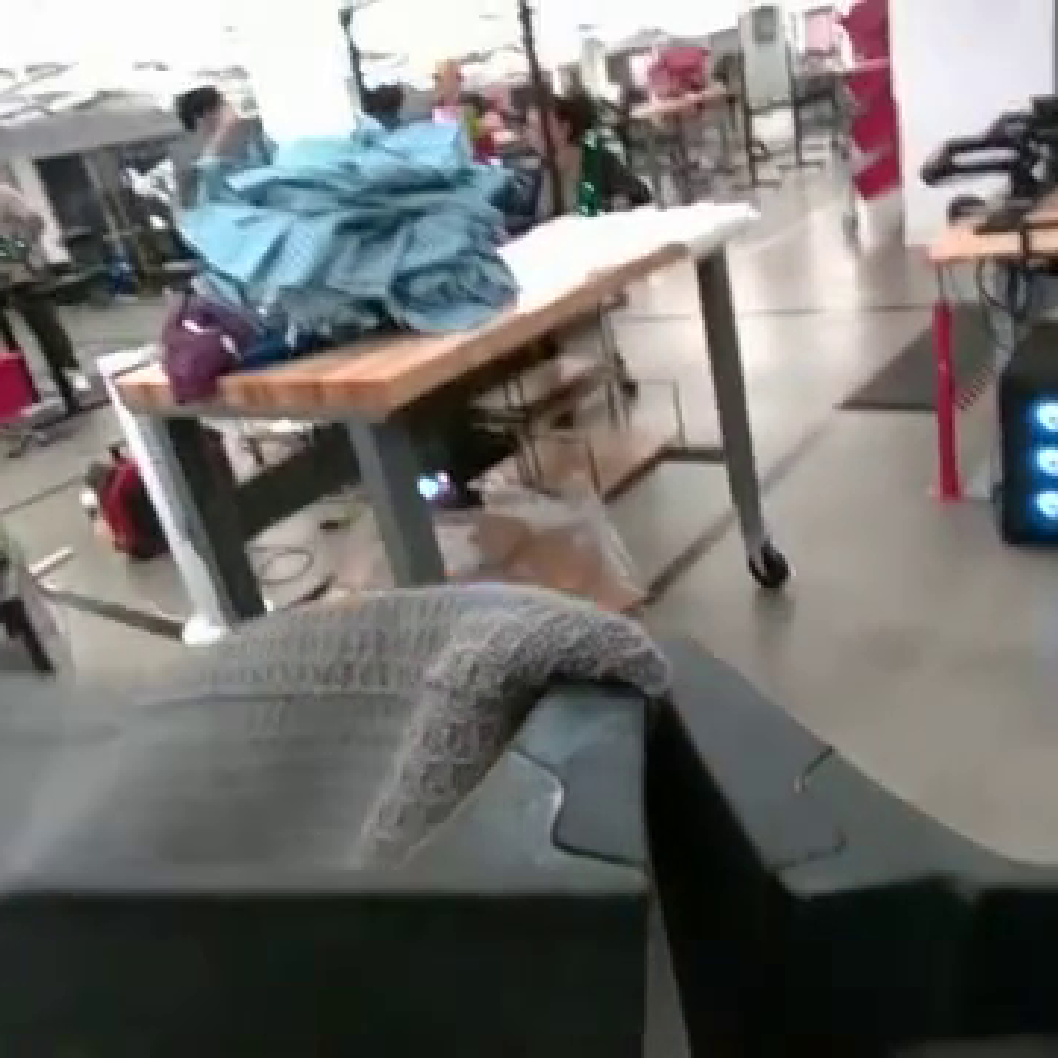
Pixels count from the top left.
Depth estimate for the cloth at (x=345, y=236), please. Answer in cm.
158.5 cm.
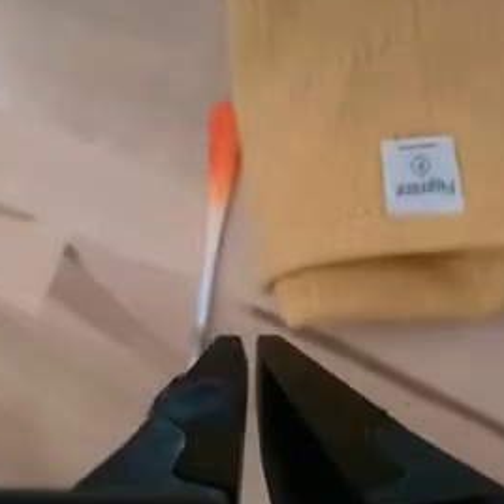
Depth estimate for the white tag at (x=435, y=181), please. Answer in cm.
24.1 cm.
